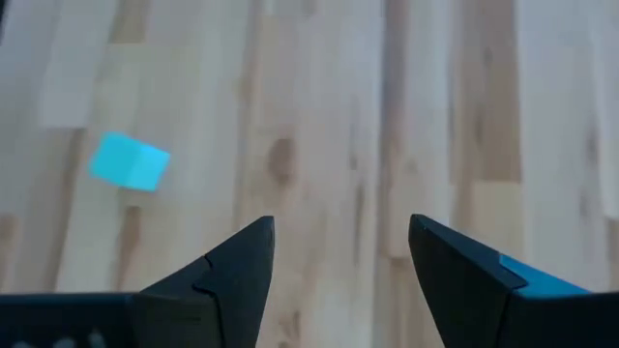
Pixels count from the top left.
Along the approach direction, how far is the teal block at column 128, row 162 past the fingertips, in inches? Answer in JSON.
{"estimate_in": 3.4}
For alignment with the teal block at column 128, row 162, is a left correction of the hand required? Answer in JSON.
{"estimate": true}
